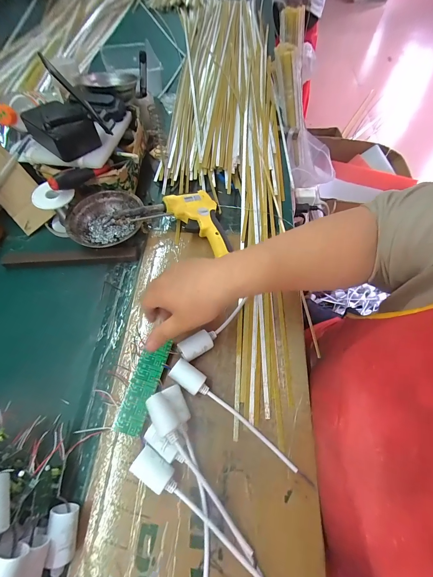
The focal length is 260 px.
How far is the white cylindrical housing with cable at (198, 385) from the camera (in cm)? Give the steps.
Edge pixels: (170, 370), (298, 470)
True size ≈ 20.1 cm
Size in the image = √((298 − 170)² + (470 − 370)²) = 162 px
Depth = focal length × true size / size in the image = 260 × 20.1 / 162 = 32.3 cm
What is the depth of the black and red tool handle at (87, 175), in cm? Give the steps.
Edge pixels: (47, 180), (121, 167)
True size ≈ 12.9 cm
Size in the image = √((121 − 47)² + (180 − 167)²) = 75 px
Depth = focal length × true size / size in the image = 260 × 12.9 / 75 = 44.7 cm
